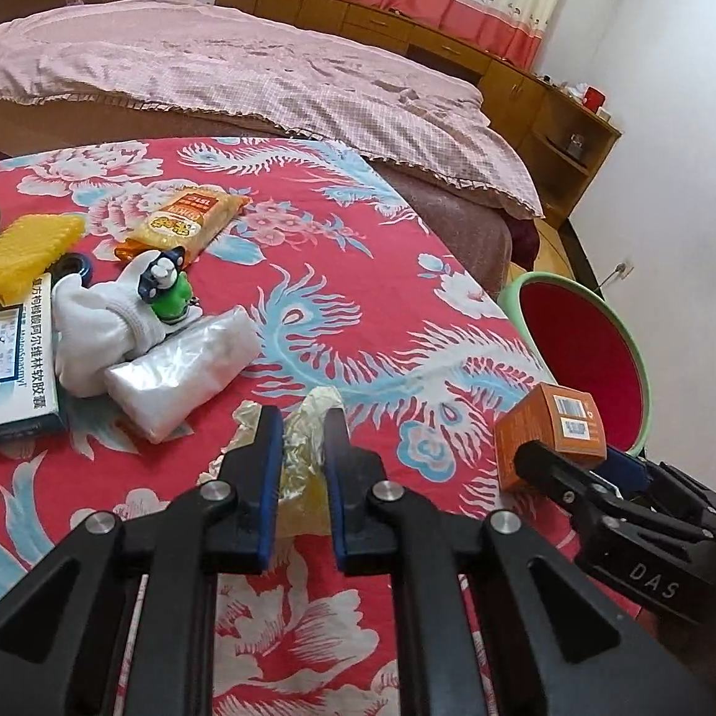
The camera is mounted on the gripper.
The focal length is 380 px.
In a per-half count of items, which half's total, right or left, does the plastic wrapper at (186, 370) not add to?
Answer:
right
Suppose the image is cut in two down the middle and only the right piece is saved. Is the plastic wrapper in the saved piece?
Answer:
no
